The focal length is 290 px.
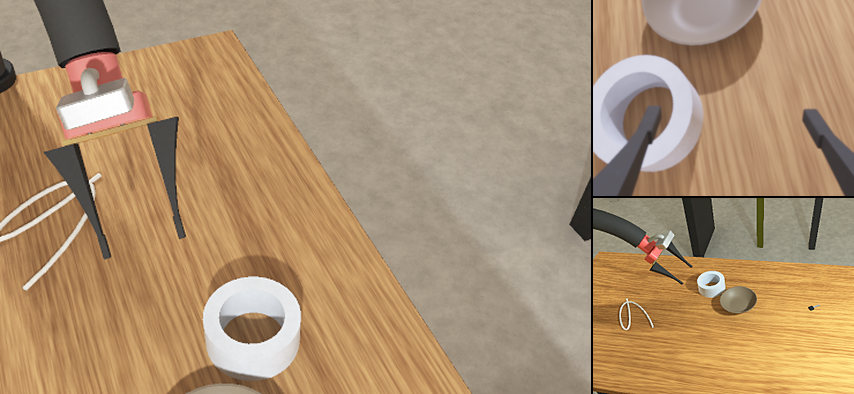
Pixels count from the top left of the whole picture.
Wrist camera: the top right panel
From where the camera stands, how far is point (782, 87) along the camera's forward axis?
312 millimetres

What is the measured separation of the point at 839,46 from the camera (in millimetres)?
315

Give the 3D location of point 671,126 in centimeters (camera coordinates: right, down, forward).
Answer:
(-4.8, 2.6, 26.8)

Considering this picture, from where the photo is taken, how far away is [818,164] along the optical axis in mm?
286

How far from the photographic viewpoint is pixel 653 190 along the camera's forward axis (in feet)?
0.99

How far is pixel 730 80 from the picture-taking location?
1.061ft

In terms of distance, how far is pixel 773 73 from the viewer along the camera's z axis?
318 millimetres

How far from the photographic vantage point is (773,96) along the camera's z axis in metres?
0.31

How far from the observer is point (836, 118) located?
295 mm

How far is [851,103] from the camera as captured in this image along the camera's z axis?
0.975 ft
